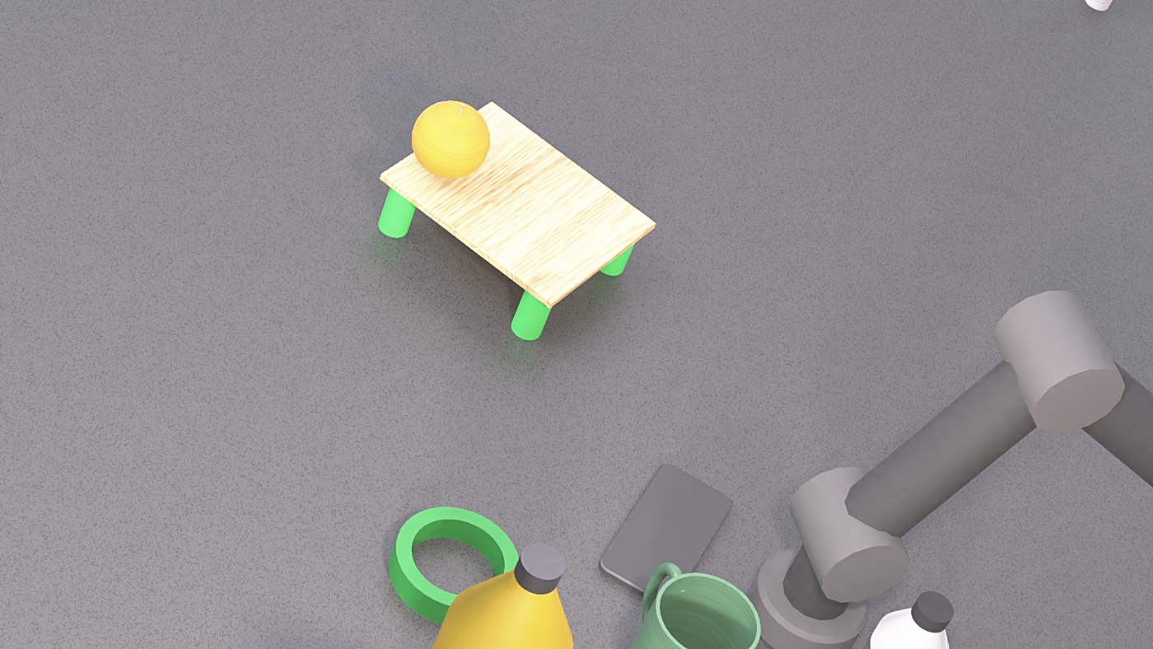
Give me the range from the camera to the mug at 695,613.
The mug at 695,613 appears at a camera distance of 2.01m.

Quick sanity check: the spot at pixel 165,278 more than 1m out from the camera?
yes

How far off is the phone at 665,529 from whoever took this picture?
The phone at 665,529 appears at a camera distance of 2.14m.

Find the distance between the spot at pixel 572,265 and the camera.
Relative to the camera, the spot at pixel 572,265 sits at a depth of 2.25m.

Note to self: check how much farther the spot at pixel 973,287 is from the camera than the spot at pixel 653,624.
Relative to the spot at pixel 653,624, the spot at pixel 973,287 is further back by 0.55m.

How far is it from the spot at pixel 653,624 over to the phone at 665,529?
Between the spot at pixel 653,624 and the phone at 665,529, the distance is 0.21m.

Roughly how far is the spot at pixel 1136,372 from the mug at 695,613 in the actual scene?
The vector from the spot at pixel 1136,372 to the mug at 695,613 has a length of 0.67m.

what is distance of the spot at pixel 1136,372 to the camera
As far as I can tell, the spot at pixel 1136,372 is 2.48m from the camera.

